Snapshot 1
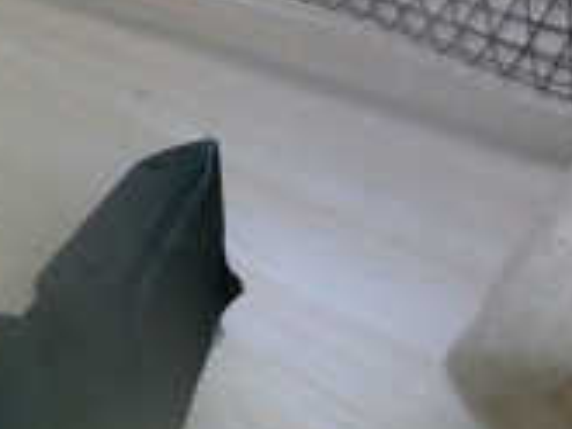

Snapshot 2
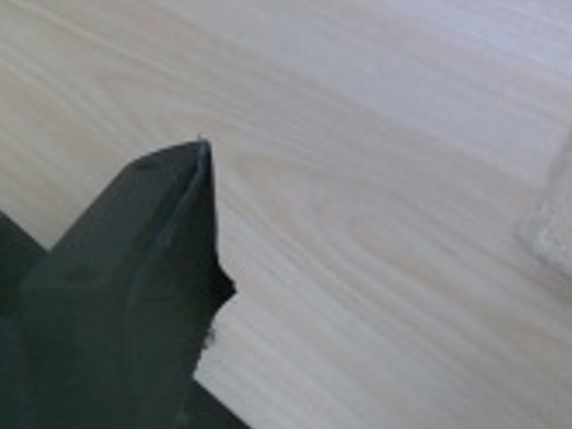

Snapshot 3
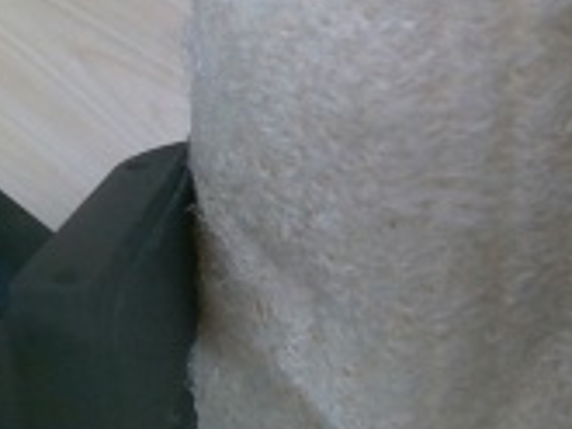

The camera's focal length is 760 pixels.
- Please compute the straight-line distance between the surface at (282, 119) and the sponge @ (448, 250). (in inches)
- 0.8 inches
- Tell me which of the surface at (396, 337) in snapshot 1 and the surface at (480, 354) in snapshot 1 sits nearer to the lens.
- the surface at (480, 354) in snapshot 1
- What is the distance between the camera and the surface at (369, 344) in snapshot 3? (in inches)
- 3.0 inches
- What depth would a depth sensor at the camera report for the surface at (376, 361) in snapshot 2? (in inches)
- 8.9 inches
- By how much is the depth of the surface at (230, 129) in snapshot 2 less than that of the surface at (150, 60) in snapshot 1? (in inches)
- 1.6 inches
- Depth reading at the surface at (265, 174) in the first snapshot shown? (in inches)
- 10.1 inches
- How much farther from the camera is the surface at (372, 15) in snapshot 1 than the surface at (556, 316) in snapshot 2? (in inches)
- 3.3 inches
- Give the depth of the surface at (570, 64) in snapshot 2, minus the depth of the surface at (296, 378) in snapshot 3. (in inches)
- 4.6 inches
